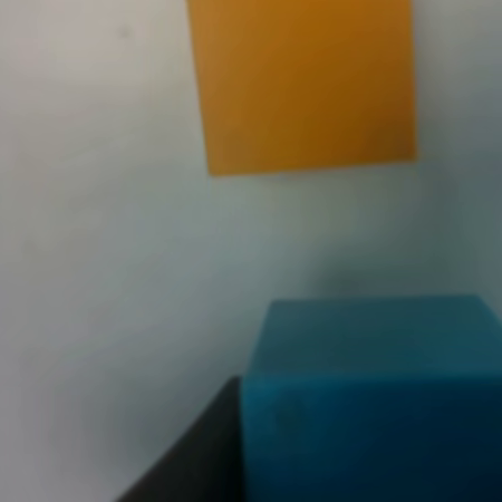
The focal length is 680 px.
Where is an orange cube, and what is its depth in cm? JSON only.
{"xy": [301, 67], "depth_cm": 13.2}
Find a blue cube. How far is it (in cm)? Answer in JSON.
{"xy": [389, 396], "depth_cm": 9.9}
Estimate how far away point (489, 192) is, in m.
0.190
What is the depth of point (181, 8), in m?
0.166
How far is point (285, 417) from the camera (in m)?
0.099
